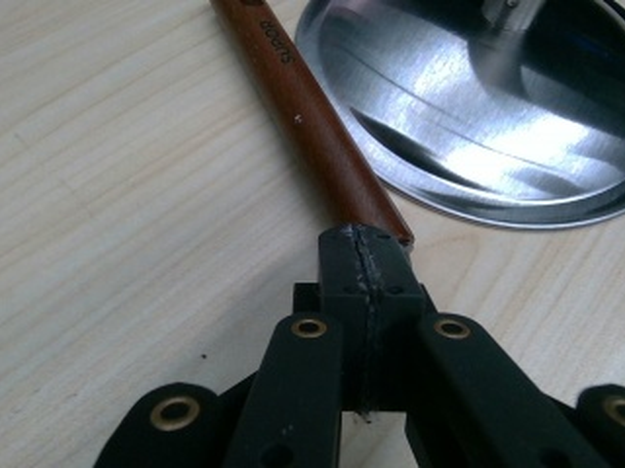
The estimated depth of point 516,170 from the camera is 138 mm.
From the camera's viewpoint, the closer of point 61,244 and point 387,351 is point 387,351.
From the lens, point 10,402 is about 101 mm away.
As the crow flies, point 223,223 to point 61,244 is 46 mm.
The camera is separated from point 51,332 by 109 mm.
